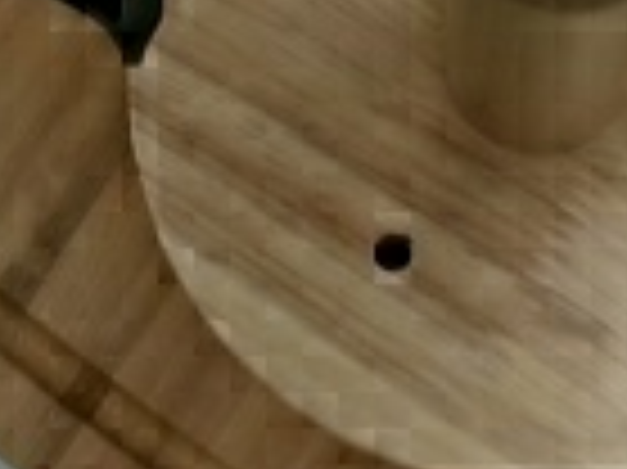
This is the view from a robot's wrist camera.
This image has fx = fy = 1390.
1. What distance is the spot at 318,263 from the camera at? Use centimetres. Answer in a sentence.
In this image, the depth of the spot at 318,263 is roughly 23.4 cm.
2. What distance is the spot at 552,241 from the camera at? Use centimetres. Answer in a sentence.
In this image, the depth of the spot at 552,241 is roughly 23.2 cm.
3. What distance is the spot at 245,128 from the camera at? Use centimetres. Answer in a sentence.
In this image, the depth of the spot at 245,128 is roughly 23.9 cm.
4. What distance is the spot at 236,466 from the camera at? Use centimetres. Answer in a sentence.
In this image, the depth of the spot at 236,466 is roughly 25.3 cm.
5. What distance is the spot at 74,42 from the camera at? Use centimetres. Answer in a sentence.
In this image, the depth of the spot at 74,42 is roughly 27.1 cm.
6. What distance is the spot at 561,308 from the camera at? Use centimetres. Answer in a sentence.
In this image, the depth of the spot at 561,308 is roughly 23.0 cm.
